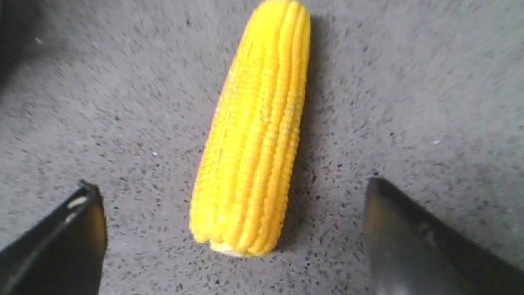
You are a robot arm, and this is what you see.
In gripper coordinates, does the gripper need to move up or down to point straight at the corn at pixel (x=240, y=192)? Down.
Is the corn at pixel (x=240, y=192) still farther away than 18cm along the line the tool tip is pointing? No.
